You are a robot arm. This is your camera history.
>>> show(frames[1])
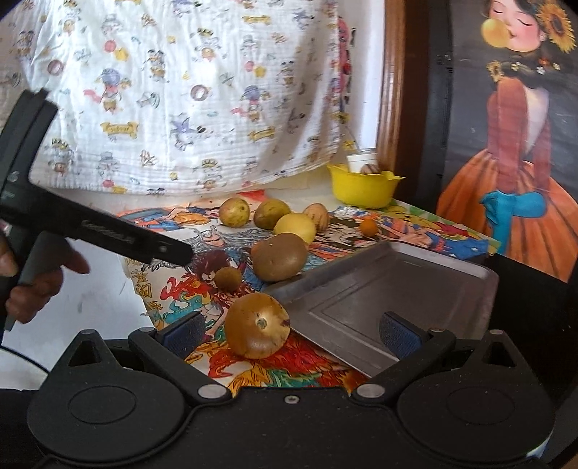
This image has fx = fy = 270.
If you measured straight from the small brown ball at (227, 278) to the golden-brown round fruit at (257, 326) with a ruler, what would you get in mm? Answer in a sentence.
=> The distance from the small brown ball at (227, 278) to the golden-brown round fruit at (257, 326) is 103 mm.
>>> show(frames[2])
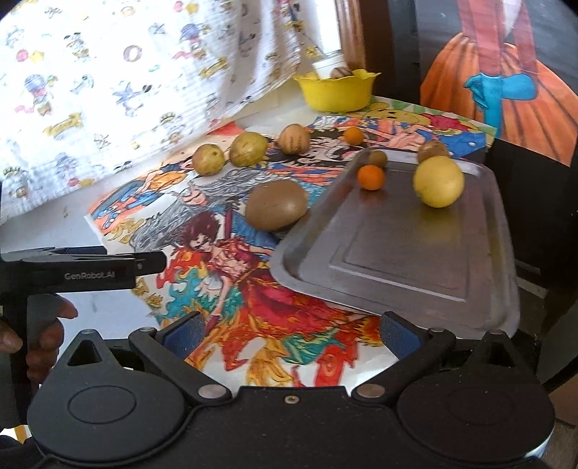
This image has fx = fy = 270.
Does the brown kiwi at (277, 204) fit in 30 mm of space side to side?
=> no
